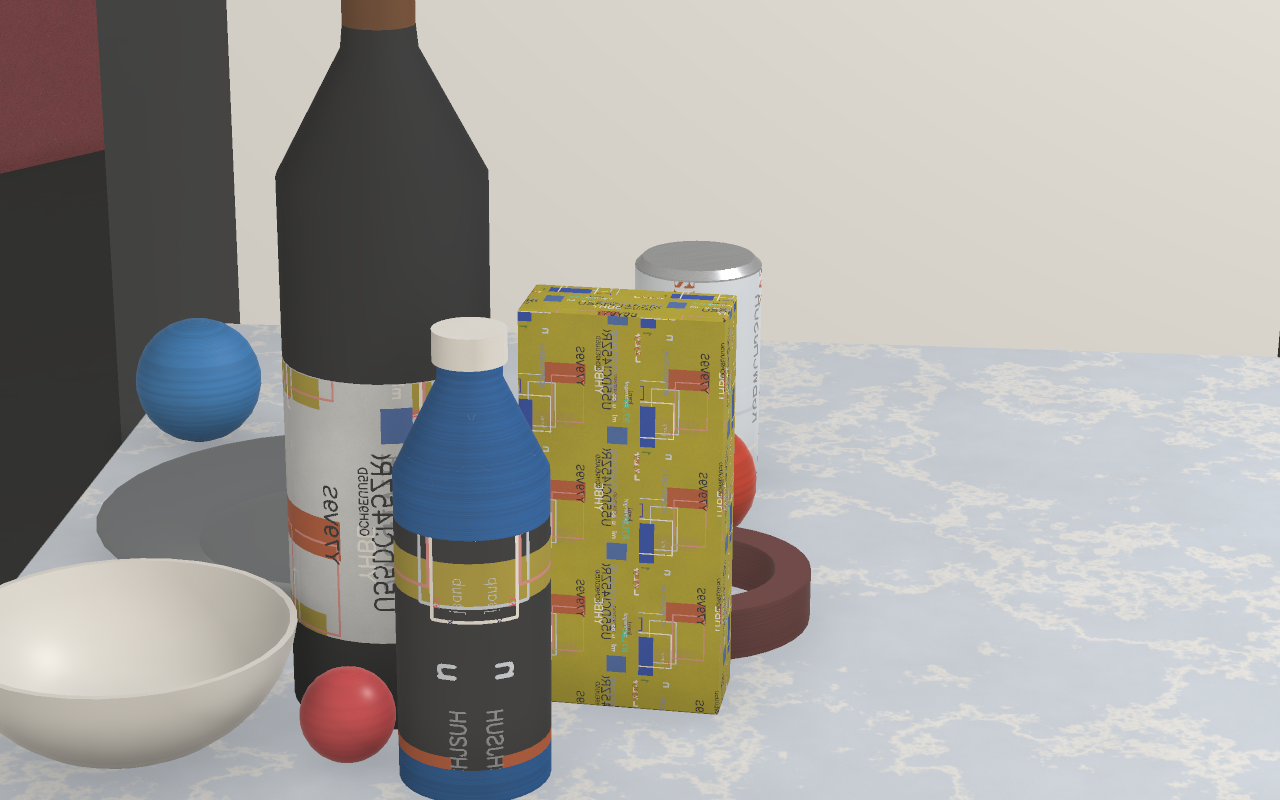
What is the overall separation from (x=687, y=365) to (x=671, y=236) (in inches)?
25.95

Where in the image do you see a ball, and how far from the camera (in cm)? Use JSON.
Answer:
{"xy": [198, 379], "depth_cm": 145.5}

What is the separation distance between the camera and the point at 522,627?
107.4 cm

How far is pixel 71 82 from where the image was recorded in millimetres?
5501

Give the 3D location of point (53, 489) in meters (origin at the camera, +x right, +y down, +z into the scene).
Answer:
(-0.809, 0.124, 3.742)

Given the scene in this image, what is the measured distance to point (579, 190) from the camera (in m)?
1.77

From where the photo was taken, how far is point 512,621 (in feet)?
3.51

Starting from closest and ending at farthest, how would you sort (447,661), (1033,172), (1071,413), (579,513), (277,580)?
1. (447,661)
2. (579,513)
3. (277,580)
4. (1071,413)
5. (1033,172)

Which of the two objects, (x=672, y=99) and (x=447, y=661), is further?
(x=672, y=99)

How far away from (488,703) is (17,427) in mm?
3030

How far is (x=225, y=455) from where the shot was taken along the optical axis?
1.43 metres

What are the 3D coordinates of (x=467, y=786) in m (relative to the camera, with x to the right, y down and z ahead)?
(-0.069, 0.155, 1.088)

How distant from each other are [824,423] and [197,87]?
8.685ft

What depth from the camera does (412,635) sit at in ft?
3.53

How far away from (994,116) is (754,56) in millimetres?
158

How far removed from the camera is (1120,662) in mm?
1225

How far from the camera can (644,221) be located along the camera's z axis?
177.2 cm

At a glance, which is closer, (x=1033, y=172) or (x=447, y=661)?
(x=447, y=661)
